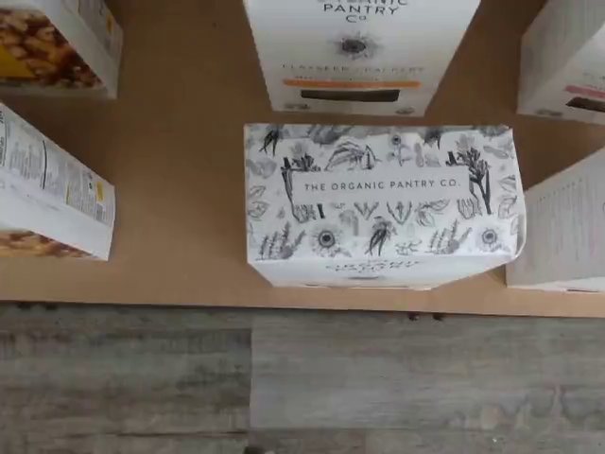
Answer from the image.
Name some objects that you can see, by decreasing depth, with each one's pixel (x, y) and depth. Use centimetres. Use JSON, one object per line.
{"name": "white cardboard box", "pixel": [58, 47], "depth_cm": 37.9}
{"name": "white cardboard box", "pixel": [562, 72], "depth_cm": 37.4}
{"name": "white patterned cracker box", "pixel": [354, 57], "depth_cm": 34.3}
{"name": "white cardboard box", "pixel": [564, 250], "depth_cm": 33.0}
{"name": "white cardboard box", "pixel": [51, 204], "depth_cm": 33.0}
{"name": "white patterned cracker box", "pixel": [415, 208], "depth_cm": 24.9}

